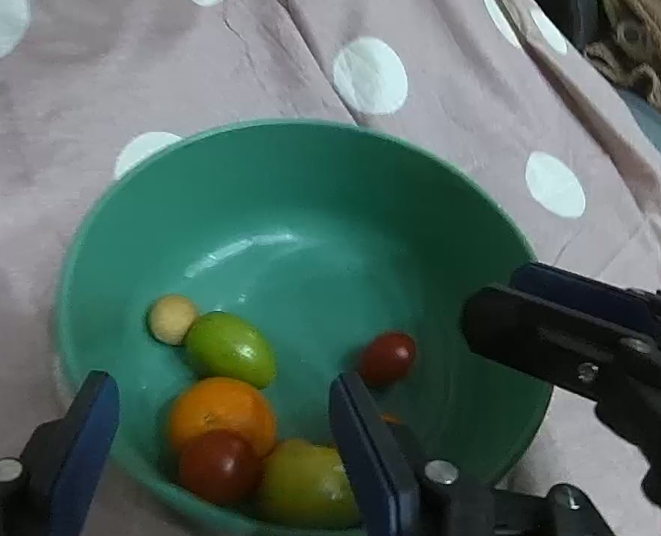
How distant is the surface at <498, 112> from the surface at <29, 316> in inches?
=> Somewhere around 16.0 in.
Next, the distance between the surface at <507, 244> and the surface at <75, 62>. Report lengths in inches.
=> Roughly 11.9 in in a straight line.
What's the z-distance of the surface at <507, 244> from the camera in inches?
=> I'd say 8.5 in.
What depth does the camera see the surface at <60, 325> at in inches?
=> Somewhere near 5.4 in.
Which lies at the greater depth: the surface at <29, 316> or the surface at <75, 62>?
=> The more distant is the surface at <75, 62>.
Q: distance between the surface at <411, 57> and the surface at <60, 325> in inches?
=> Approximately 14.2 in.
